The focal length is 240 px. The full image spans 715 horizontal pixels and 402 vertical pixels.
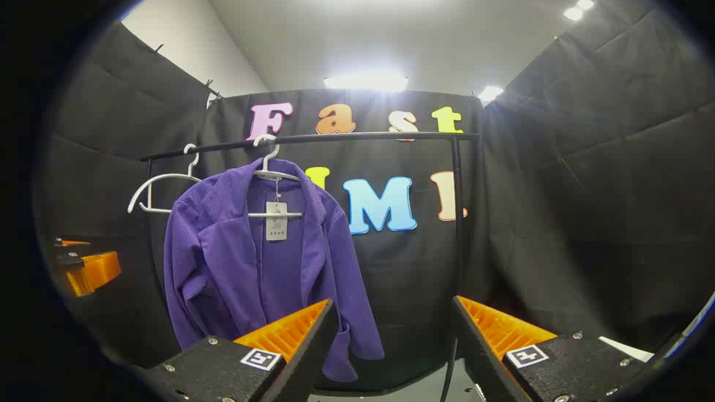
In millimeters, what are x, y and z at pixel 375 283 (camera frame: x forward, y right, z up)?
(1085, 79, -457)

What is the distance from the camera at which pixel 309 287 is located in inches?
18.87

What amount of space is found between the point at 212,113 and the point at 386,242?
4.624 feet

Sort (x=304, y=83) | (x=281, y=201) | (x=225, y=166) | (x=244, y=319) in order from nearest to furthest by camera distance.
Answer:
(x=244, y=319) → (x=281, y=201) → (x=225, y=166) → (x=304, y=83)

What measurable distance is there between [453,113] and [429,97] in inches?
7.87

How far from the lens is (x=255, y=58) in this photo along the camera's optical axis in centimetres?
224.6

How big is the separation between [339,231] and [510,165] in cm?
93.5

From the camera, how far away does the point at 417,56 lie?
87.08 inches

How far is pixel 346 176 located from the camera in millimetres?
1193

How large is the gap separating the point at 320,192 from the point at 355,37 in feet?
7.96

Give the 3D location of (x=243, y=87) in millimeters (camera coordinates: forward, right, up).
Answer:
(2433, -1538, 1603)

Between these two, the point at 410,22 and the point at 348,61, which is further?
the point at 348,61

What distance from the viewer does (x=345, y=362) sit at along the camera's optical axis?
1.893 ft

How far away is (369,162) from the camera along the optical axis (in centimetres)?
120.9

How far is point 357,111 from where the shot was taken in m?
1.28

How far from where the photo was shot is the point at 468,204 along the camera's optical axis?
3.801 ft

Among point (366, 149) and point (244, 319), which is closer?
point (244, 319)

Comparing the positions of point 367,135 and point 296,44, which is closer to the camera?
point 367,135

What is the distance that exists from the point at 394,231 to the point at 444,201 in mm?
319

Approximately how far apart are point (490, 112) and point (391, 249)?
3.532 feet

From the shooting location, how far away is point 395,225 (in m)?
1.14

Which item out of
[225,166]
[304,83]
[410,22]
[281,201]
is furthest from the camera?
[304,83]

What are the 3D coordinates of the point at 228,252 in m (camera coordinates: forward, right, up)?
(0.380, -0.243, -0.109)
